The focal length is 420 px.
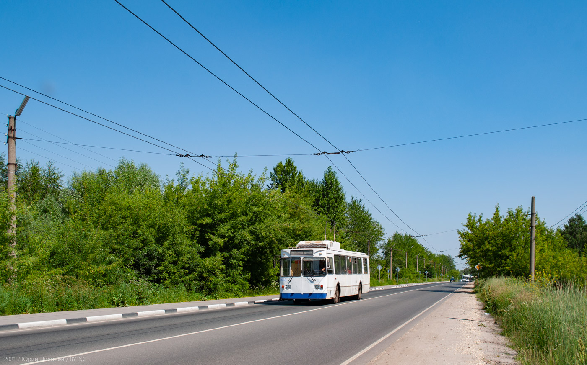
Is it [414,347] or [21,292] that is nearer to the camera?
[414,347]

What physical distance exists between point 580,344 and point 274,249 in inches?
903

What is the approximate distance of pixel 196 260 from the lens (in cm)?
2498

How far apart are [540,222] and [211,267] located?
3722cm

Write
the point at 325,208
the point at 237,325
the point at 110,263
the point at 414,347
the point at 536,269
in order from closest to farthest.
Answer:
1. the point at 414,347
2. the point at 237,325
3. the point at 110,263
4. the point at 536,269
5. the point at 325,208

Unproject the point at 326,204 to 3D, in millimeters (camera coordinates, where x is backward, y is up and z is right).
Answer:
(-60750, -3148, 4860)

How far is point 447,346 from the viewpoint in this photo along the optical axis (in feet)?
32.9

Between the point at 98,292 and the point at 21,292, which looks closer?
the point at 21,292

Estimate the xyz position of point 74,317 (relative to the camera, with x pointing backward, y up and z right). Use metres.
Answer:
(-12.90, -4.19, -6.79)

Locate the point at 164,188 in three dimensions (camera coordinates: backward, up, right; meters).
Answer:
(-31.89, -0.43, -9.87)

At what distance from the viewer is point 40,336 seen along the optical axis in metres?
9.76

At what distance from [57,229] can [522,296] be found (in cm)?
2122

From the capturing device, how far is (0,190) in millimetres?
17344

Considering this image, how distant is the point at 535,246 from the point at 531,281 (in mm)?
21388

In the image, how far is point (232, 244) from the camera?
2730 cm

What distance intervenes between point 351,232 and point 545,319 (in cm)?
6366

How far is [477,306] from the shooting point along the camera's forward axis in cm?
2425

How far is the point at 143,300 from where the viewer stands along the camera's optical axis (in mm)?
19453

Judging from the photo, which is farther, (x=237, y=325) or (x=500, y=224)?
(x=500, y=224)

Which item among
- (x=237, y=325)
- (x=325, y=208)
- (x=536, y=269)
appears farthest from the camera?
(x=325, y=208)

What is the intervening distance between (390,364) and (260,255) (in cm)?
2154

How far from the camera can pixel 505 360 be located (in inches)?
338

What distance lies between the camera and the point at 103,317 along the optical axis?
13.5 meters
